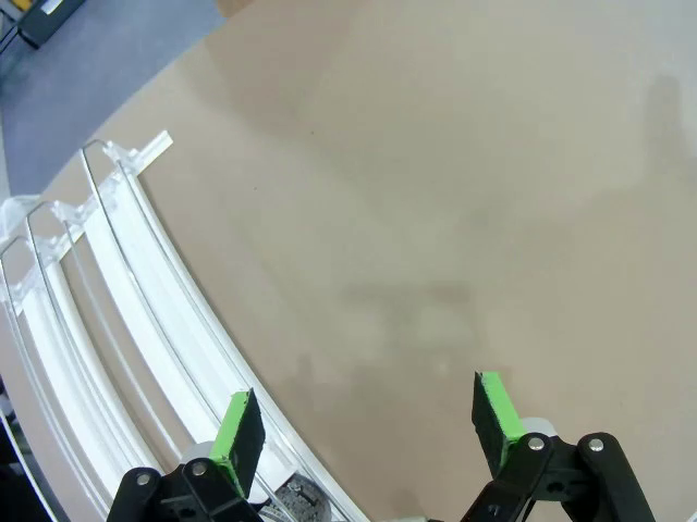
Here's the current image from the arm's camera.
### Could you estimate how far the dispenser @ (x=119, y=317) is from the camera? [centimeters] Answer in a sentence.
From where the picture was taken, the dispenser @ (x=119, y=317) is about 27 cm away.

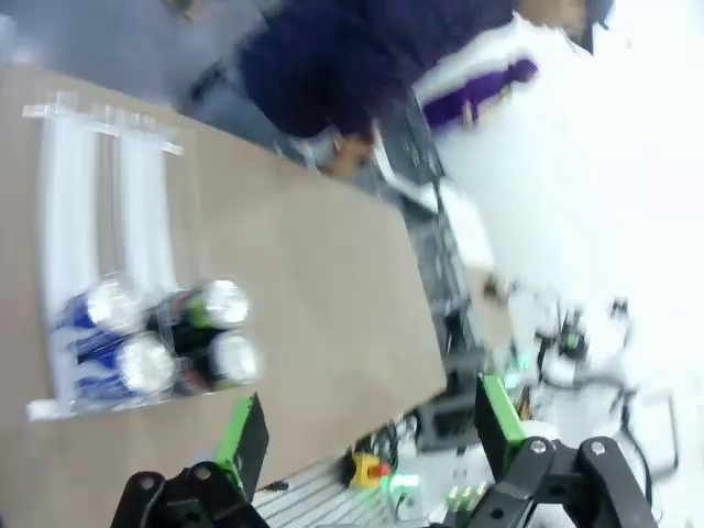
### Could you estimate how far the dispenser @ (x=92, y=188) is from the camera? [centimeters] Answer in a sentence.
From where the picture was taken, the dispenser @ (x=92, y=188) is about 42 cm away.

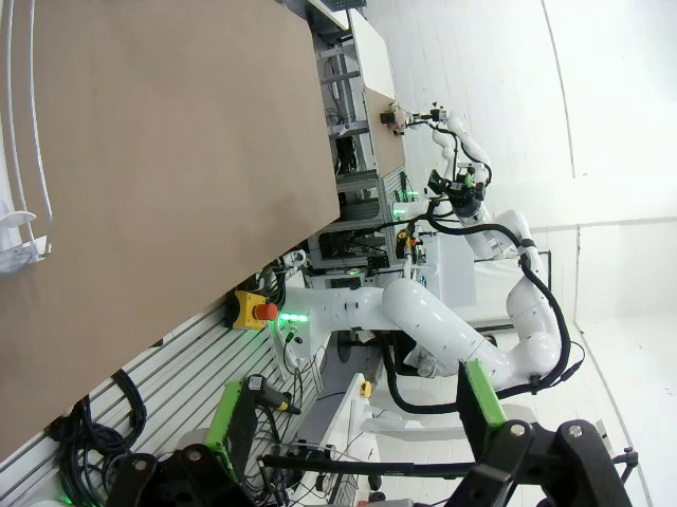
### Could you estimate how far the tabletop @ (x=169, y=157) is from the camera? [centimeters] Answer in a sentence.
From where the picture was taken, the tabletop @ (x=169, y=157) is about 47 cm away.

